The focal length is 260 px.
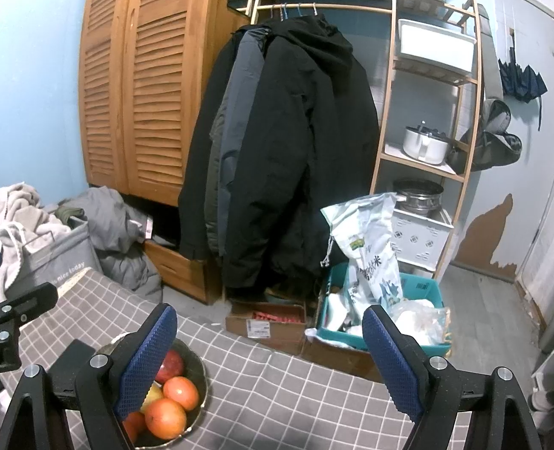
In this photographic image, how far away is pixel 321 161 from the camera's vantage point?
618 mm

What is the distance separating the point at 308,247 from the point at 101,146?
0.963 m

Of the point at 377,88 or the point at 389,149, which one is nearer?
the point at 389,149

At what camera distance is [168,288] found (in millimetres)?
1103

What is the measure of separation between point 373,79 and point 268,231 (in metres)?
0.741

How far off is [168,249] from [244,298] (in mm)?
369

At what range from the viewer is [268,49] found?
556 mm

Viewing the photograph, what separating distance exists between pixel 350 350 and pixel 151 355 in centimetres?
59.2

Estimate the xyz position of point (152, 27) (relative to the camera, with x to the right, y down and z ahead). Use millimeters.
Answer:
(-402, -663, 615)

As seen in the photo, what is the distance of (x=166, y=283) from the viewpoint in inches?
42.62

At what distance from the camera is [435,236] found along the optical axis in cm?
69.5

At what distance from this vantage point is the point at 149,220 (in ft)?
3.505

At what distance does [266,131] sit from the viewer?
1.905 ft

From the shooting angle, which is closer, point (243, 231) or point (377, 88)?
point (243, 231)

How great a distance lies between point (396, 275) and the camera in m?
0.692

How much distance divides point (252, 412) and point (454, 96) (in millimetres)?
1165

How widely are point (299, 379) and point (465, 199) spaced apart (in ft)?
3.230

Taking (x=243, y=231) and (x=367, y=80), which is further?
(x=367, y=80)

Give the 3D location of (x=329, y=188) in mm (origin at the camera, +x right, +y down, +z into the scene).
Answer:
(129, -91, 636)

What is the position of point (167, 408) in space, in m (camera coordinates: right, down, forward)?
(-0.153, 0.255, 0.279)

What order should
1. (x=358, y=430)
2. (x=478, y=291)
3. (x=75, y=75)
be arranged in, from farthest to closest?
(x=478, y=291), (x=75, y=75), (x=358, y=430)

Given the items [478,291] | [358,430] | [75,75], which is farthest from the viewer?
[478,291]

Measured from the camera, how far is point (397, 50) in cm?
58.3
